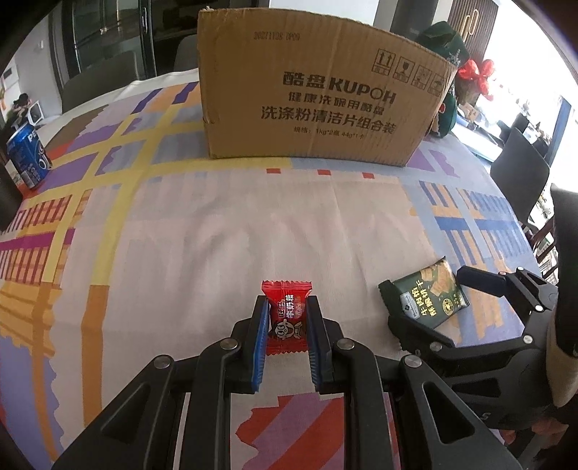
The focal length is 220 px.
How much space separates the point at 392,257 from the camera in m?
0.166

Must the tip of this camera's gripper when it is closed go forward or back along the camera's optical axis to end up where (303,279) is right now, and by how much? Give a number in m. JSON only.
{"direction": "forward", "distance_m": 0.019}

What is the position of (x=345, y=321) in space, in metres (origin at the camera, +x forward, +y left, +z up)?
(0.137, -0.039, -0.050)

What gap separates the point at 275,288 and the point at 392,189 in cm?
17.3

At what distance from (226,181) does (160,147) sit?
115 mm

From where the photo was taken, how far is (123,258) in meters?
0.140

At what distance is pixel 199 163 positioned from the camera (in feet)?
0.658

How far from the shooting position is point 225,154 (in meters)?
0.200

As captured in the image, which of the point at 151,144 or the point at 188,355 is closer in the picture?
the point at 188,355

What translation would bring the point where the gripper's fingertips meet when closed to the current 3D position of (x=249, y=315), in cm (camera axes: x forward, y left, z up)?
(0.2, 2.3, -0.9)

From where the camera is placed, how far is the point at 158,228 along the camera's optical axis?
0.157m

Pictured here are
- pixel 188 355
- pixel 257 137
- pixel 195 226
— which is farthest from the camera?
pixel 257 137

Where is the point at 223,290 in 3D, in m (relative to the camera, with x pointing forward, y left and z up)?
(0.139, 0.041, -0.029)

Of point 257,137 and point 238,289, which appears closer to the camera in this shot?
point 238,289

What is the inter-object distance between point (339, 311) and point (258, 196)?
0.367 feet

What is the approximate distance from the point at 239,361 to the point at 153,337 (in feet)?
0.281

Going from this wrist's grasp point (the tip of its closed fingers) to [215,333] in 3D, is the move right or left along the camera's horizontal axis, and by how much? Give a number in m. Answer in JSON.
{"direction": "left", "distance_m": 0.043}

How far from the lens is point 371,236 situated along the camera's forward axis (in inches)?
6.88

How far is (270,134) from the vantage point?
7.31 inches

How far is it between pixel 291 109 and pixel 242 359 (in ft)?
0.600

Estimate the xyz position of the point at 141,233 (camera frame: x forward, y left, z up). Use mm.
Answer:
(153, 118, 10)

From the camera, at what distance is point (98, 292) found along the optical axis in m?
0.123

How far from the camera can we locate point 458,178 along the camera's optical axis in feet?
0.836

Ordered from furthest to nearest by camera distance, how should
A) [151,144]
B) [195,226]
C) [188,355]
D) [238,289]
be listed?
[151,144] > [195,226] > [238,289] > [188,355]

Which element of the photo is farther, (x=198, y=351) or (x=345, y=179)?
(x=345, y=179)

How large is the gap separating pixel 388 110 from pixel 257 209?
15.3 cm

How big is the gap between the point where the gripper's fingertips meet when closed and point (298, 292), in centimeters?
2.1
